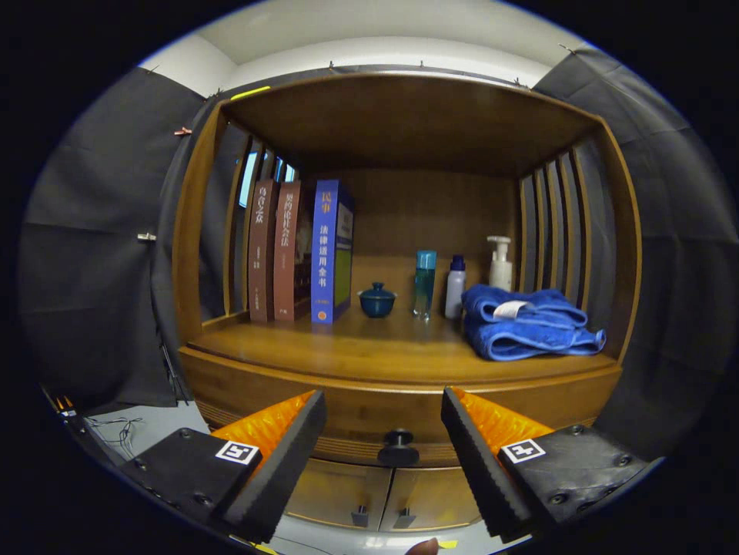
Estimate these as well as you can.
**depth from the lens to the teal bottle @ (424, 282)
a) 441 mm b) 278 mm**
a)

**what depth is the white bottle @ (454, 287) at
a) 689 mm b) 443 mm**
b)

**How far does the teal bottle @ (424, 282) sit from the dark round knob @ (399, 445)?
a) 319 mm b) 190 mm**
a)

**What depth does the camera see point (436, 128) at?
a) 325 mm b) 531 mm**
a)

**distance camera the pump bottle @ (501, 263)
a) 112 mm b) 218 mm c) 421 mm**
c)

